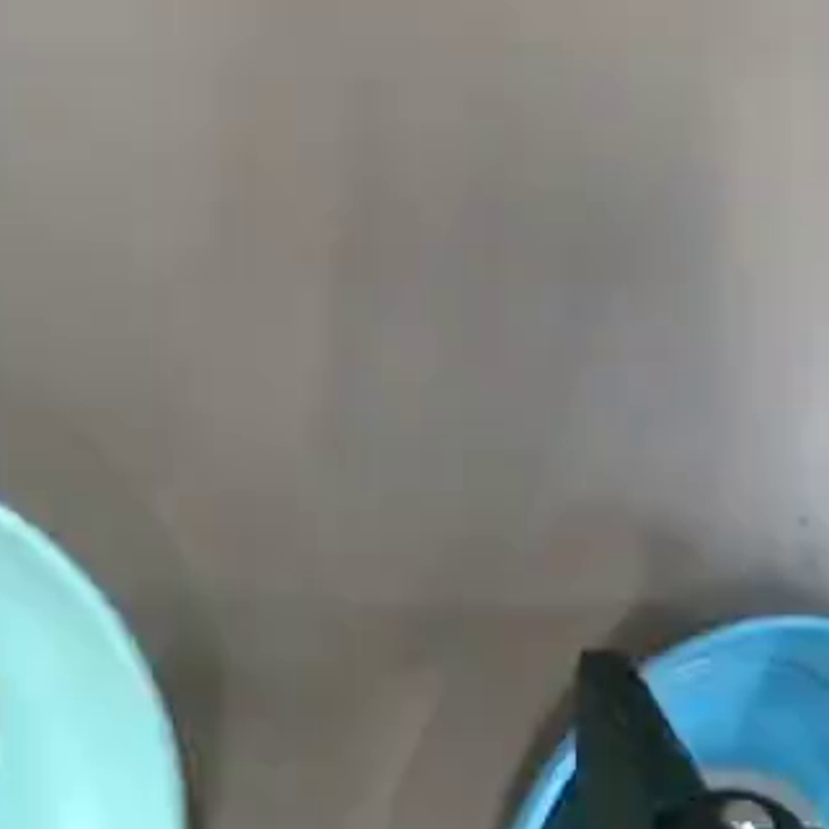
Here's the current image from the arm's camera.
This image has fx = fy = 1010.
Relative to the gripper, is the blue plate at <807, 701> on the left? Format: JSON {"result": false}
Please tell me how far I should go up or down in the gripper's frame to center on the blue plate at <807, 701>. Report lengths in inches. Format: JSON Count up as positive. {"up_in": -3.3}
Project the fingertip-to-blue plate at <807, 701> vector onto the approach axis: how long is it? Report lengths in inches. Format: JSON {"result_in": 6.1}
